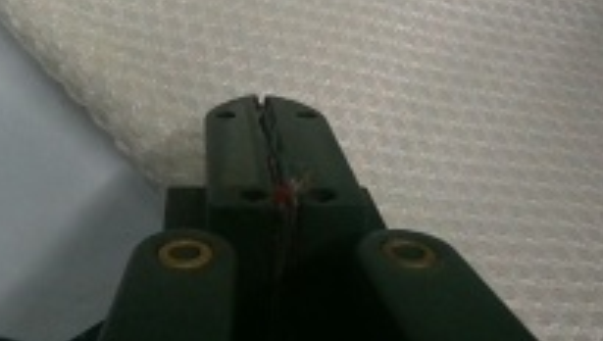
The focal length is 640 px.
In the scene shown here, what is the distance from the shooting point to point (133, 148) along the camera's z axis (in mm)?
111

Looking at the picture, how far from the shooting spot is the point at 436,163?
0.128 metres

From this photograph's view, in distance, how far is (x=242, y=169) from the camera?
8.3 centimetres

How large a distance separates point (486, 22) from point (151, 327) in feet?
0.370

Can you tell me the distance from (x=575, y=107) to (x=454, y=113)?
0.028 metres

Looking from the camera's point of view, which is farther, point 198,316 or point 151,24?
point 151,24

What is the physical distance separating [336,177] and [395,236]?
0.012m

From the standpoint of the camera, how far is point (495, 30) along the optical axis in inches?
5.71

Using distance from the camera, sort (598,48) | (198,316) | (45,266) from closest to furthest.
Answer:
(198,316)
(45,266)
(598,48)

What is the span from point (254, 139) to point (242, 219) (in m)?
0.018

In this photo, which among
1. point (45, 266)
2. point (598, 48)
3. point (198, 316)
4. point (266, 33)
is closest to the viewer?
point (198, 316)

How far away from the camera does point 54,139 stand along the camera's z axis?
111 mm

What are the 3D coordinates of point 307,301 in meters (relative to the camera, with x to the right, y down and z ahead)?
(0.000, 0.015, 0.078)

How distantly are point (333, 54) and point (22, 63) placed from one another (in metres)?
0.061

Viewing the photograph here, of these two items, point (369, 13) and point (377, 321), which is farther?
point (369, 13)

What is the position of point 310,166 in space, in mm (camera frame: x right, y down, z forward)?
(1, -1, 86)

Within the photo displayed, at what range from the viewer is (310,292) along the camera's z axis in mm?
78

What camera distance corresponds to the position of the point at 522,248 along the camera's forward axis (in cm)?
12.6

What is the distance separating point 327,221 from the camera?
0.078 metres

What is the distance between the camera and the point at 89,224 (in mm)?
107

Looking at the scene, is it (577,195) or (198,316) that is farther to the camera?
(577,195)

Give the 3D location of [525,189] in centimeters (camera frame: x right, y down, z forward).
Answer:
(4.2, 0.3, 13.1)

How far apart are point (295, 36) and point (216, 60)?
18mm
